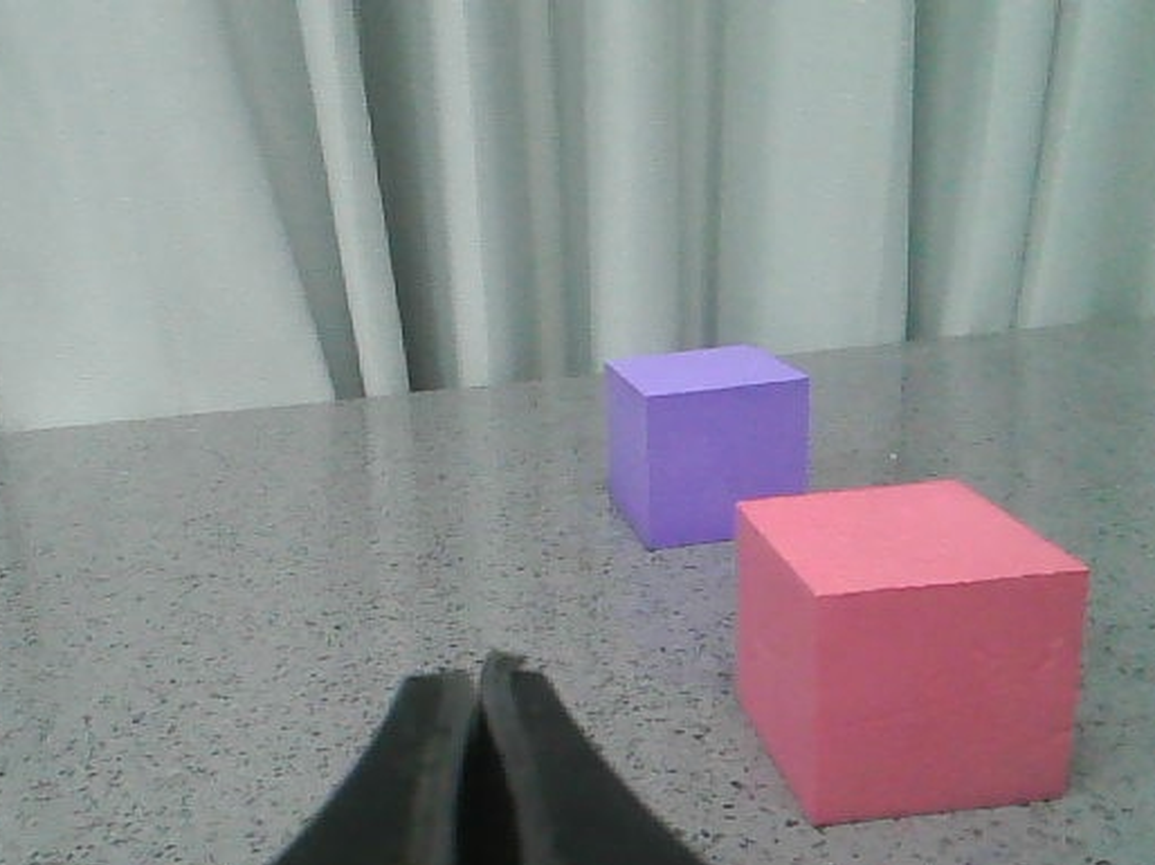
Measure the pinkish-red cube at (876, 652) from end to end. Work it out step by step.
True size ≈ 8.2 cm
Edges: (739, 666), (1081, 632)
Size in the image = √((1081 − 739)² + (666 − 632)²) = 344 px
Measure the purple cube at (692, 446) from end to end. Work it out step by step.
True size ≈ 7.6 cm
Edges: (610, 451), (807, 441)
Size in the image = √((807 − 610)² + (451 − 441)²) = 197 px
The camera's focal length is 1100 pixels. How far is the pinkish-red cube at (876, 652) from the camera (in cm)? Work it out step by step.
Distance from the camera = focal length × true size ÷ size in the image = 1100 × 8.2 ÷ 344 = 26.2 cm
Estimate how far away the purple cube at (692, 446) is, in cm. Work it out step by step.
Distance from the camera = focal length × true size ÷ size in the image = 1100 × 7.6 ÷ 197 = 42.4 cm
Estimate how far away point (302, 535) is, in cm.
45.3
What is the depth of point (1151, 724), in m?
0.281
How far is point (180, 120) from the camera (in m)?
0.595
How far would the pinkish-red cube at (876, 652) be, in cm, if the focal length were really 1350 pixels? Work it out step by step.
Distance from the camera = focal length × true size ÷ size in the image = 1350 × 8.2 ÷ 344 = 32.2 cm
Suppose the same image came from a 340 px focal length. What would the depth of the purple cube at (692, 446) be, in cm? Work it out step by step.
Distance from the camera = focal length × true size ÷ size in the image = 340 × 7.6 ÷ 197 = 13.1 cm
